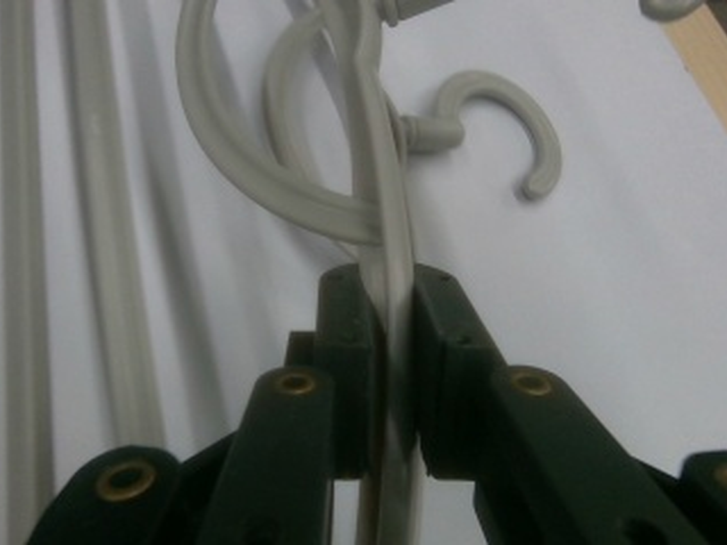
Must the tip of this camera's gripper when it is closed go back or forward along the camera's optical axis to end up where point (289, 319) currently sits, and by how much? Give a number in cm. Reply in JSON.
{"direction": "forward", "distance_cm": 5.5}

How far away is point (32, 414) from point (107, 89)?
11.4 cm

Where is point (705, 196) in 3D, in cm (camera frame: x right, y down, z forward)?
(17.0, -3.8, 25.3)

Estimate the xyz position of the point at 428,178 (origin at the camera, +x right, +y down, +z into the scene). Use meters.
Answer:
(0.026, -0.039, 0.205)

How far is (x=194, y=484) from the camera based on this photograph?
0.195ft

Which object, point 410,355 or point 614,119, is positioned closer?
point 410,355

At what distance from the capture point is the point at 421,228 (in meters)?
0.195

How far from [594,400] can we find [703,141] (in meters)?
0.166

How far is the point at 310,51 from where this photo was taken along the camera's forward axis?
0.207 meters

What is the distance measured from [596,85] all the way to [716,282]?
0.367 feet

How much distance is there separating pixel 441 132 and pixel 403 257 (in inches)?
4.43

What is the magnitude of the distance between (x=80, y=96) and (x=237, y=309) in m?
0.096

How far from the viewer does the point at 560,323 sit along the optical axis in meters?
0.201

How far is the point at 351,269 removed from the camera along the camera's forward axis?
113 mm

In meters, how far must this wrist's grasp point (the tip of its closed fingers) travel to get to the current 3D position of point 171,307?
0.078

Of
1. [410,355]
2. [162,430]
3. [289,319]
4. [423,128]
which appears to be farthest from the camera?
[423,128]

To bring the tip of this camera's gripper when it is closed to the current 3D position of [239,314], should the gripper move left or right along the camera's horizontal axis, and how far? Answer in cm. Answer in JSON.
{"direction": "left", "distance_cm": 4.4}

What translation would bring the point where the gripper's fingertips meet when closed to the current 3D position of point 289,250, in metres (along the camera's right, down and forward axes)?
(-0.029, -0.014, 0.063)

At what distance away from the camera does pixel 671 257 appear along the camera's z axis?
0.760ft

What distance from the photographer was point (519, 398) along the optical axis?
6.8cm

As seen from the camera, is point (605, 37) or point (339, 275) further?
point (605, 37)

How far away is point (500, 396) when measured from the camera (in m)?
0.069

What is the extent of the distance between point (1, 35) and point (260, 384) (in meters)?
0.183

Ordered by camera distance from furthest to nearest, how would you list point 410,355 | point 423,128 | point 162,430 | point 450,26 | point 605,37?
point 605,37
point 450,26
point 423,128
point 162,430
point 410,355

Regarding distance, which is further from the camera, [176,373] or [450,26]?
[450,26]

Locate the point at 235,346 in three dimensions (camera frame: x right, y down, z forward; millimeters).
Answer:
(-42, 24, 159)

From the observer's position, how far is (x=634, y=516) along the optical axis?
49 millimetres
